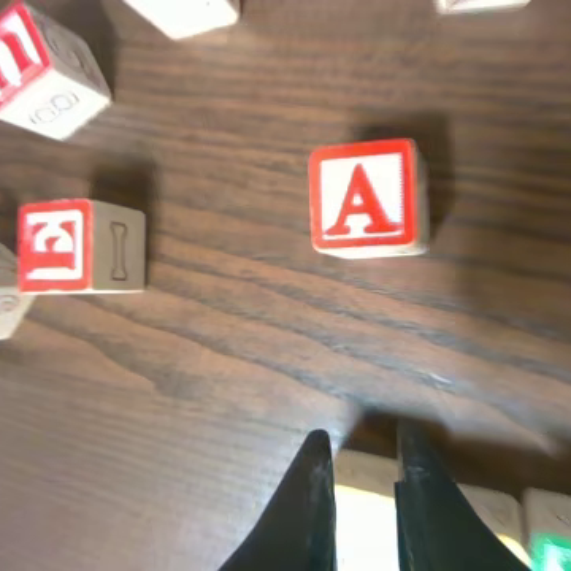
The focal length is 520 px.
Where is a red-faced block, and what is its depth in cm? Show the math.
Location: (80, 235)
Opposite edges: (82, 200), (82, 292)
Apparent size = 292 - 200 = 92 px
True size ≈ 3.0 cm
Depth = focal length · true size / apparent size = 520 · 3.0 / 92 = 17.0 cm
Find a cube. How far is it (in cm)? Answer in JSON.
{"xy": [42, 84], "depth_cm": 17.5}
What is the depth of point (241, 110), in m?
0.185
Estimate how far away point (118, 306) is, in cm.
19.7
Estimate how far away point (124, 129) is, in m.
0.198
